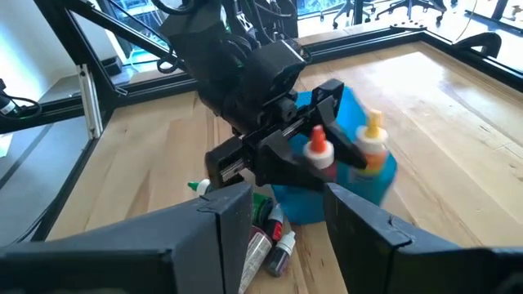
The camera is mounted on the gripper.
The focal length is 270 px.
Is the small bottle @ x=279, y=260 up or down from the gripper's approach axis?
Go down.
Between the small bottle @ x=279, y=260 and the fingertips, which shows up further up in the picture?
The fingertips are further up in the picture.
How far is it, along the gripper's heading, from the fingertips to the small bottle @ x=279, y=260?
About 0.103 metres along the axis.
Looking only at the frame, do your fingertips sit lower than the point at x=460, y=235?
No.
